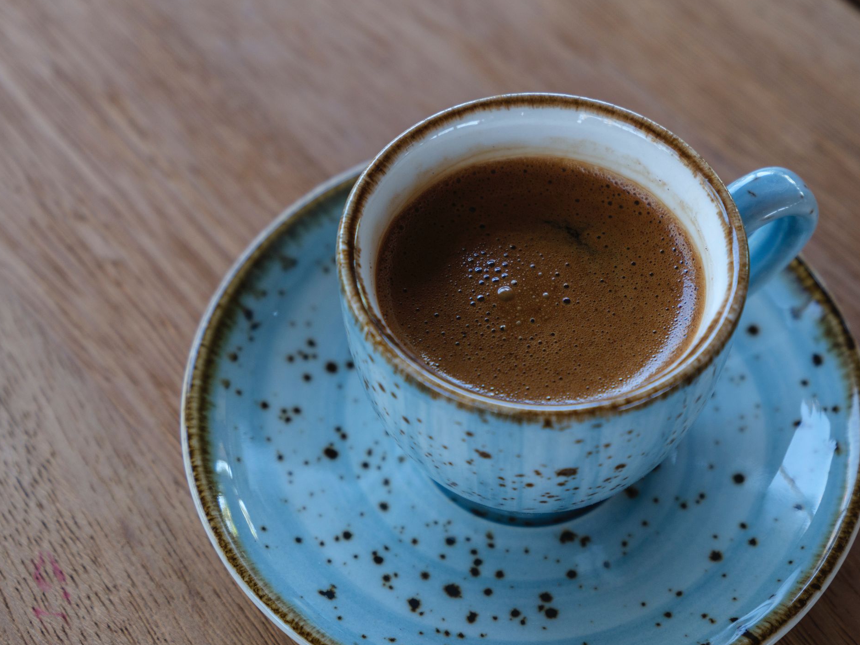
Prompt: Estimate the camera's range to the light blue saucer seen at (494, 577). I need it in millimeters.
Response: 231 millimeters

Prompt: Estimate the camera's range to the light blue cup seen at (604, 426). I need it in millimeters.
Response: 203 millimeters

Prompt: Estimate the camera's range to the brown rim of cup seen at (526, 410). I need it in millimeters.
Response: 200 millimeters

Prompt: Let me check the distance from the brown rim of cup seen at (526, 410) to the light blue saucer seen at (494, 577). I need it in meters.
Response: 0.04 meters

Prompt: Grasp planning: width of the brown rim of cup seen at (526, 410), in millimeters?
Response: 65 millimeters

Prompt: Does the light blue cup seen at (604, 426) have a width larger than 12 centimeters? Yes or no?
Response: No

